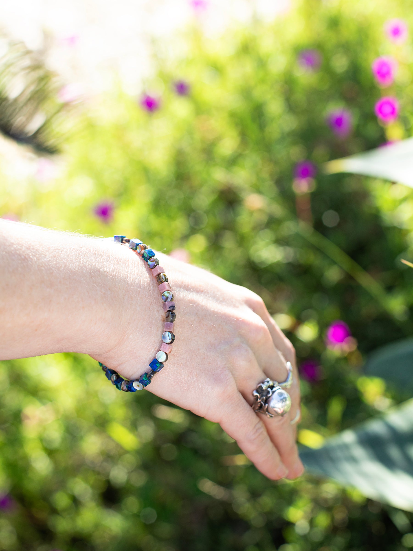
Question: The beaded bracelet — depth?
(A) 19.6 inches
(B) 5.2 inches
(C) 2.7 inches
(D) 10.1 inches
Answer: (D)

